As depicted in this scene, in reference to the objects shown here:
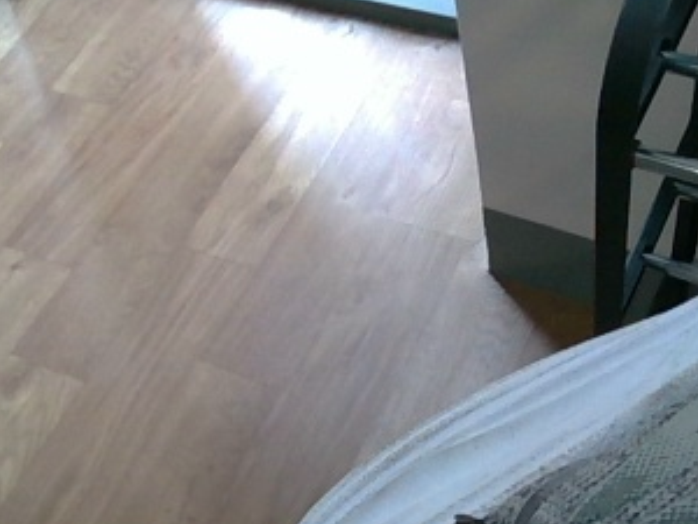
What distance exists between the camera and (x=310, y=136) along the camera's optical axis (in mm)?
1122

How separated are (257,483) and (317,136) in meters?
0.442

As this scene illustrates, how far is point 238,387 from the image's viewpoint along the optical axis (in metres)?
0.928

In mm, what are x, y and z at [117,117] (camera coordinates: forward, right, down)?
(1214, -289, -179)

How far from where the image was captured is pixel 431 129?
1.094 m

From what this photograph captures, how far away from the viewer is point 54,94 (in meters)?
1.271

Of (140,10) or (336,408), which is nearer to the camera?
(336,408)

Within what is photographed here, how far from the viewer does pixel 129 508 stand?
2.869 feet

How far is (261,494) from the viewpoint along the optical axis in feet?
2.785

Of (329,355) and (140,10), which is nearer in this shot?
(329,355)

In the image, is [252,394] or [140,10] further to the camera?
[140,10]

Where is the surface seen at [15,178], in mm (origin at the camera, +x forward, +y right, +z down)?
(1191, -410, -100)

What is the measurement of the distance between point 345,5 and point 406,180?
0.286 metres

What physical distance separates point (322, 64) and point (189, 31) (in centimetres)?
21.0

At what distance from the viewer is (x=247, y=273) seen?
101.4cm

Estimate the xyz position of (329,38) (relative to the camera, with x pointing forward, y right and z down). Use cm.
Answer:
(122.4, -2.3, -28.3)

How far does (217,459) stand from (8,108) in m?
0.639

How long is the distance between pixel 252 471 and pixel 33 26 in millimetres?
811

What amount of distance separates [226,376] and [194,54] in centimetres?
50.3

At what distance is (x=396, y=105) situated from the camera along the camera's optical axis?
3.691 ft

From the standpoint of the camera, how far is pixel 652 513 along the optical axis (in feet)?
0.269
